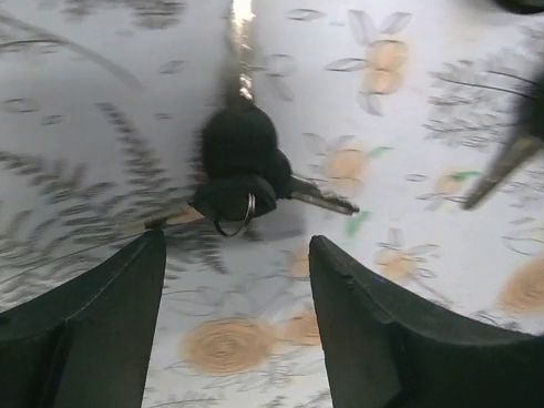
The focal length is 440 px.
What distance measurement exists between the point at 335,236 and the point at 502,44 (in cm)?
8.2

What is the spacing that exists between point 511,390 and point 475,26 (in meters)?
0.11

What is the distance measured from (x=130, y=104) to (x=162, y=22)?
0.03 m

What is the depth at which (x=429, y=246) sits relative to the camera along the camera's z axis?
0.585 feet

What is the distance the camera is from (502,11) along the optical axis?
0.413 feet

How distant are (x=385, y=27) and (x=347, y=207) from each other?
0.204 feet

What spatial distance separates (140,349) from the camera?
0.12 meters

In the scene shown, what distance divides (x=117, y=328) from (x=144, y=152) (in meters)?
0.05

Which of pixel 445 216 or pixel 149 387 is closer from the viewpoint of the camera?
pixel 445 216

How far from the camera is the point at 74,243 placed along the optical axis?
0.469ft

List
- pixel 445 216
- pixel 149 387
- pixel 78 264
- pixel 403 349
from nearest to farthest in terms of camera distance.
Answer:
pixel 403 349 → pixel 78 264 → pixel 445 216 → pixel 149 387

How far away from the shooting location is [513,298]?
0.691ft

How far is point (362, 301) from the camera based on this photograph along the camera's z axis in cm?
9.1

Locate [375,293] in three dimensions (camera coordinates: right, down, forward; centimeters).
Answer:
(2.2, 1.9, 9.4)

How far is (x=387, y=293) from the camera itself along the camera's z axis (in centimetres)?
9.5

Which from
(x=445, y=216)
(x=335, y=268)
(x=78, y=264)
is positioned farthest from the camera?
(x=445, y=216)

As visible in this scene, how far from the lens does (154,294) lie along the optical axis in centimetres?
13.9

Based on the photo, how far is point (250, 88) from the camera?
0.12 m

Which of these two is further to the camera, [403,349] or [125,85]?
[125,85]

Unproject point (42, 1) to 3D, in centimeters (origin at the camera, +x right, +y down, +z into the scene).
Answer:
(-5.6, -4.9, 10.0)

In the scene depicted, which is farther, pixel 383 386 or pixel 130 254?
pixel 130 254

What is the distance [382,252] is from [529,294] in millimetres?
87

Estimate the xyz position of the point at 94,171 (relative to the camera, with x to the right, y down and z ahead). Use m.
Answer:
(-0.054, -0.010, 0.129)
